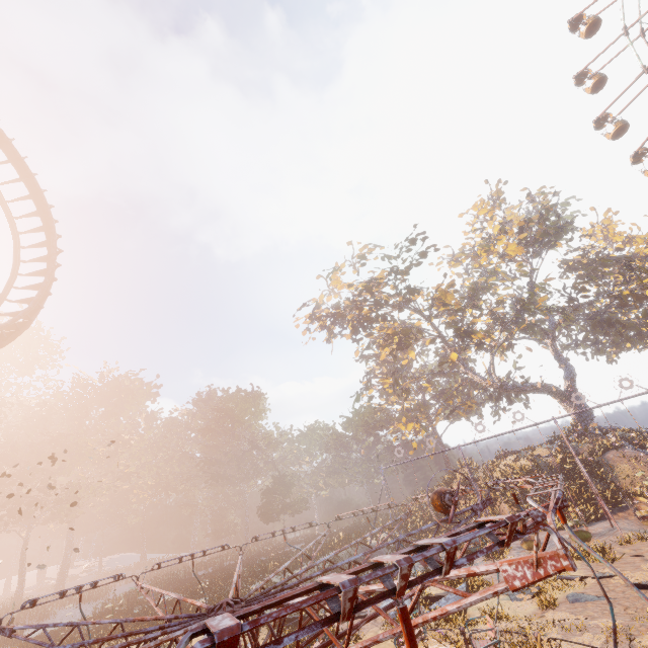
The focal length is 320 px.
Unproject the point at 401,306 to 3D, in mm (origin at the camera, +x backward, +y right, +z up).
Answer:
(-32781, 7837, 1793)

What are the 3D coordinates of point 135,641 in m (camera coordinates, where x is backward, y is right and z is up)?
(-4.11, -2.39, -4.03)

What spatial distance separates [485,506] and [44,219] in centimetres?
2302

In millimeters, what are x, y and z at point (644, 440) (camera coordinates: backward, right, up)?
(-25188, 24912, -9091)

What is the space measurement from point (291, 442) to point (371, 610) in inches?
1992

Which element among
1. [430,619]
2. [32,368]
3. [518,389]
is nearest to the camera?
[430,619]

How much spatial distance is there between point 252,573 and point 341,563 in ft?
90.8

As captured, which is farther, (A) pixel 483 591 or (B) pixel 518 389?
(B) pixel 518 389

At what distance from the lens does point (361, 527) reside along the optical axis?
40781mm

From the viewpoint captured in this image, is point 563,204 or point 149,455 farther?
point 149,455

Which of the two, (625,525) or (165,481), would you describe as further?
(165,481)

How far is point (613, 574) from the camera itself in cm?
1216

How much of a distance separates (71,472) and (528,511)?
65.7 metres

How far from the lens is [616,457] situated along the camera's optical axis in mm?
24047

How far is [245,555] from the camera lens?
1849 inches

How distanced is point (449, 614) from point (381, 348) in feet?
111

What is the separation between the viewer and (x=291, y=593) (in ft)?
4.79

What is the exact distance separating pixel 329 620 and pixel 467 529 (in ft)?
3.44

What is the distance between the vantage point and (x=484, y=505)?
620cm

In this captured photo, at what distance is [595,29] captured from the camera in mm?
31844

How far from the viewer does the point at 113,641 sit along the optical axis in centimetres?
1645

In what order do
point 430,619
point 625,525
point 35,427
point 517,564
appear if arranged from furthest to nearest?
point 35,427 > point 625,525 > point 430,619 > point 517,564

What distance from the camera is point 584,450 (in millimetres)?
27016
